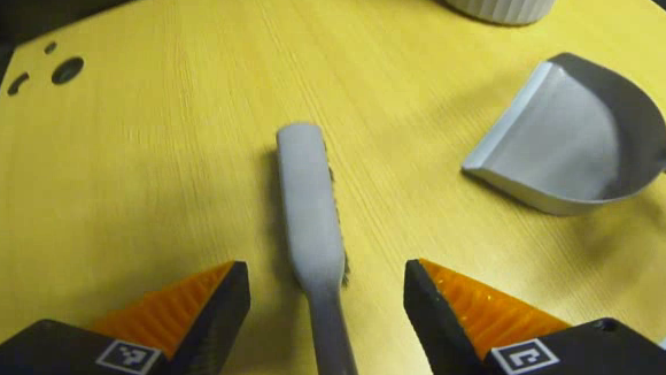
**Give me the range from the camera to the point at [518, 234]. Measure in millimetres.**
247 millimetres.

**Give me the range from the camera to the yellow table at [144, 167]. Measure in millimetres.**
269 millimetres.

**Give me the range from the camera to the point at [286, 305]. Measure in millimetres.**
227 millimetres.

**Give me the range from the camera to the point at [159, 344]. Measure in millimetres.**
87 millimetres.

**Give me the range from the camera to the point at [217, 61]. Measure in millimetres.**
321 millimetres.

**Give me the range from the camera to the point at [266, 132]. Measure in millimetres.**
286 millimetres.

